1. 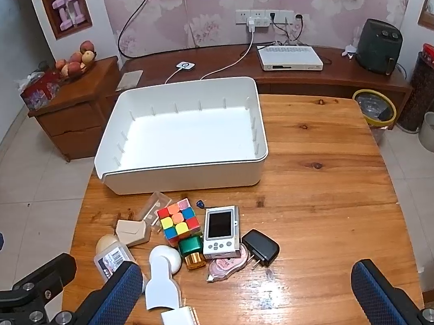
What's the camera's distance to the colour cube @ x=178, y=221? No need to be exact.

Roughly 14 in

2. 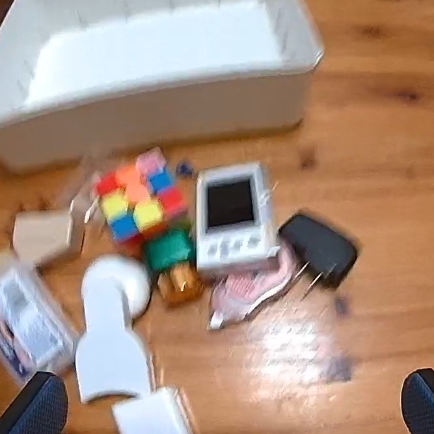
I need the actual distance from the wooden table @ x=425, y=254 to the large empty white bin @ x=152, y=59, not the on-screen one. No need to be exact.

Roughly 13 in

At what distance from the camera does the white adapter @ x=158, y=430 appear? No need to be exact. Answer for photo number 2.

Roughly 9 in

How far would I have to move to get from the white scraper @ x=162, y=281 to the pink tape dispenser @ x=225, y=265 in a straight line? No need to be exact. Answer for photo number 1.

Roughly 4 in

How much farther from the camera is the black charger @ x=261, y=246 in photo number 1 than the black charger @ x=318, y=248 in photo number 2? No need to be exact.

4 in

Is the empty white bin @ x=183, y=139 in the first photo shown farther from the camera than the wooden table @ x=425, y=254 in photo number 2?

Yes

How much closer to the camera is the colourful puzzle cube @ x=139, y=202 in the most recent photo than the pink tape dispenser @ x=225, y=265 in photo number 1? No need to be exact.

4 in

